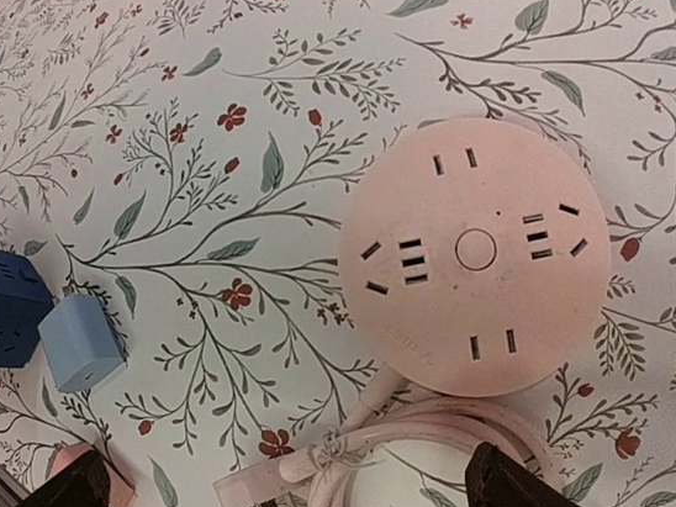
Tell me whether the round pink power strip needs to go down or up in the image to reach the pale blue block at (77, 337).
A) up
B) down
B
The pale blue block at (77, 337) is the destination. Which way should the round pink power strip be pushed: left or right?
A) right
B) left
B
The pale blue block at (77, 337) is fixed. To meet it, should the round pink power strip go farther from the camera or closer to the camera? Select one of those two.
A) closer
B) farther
B
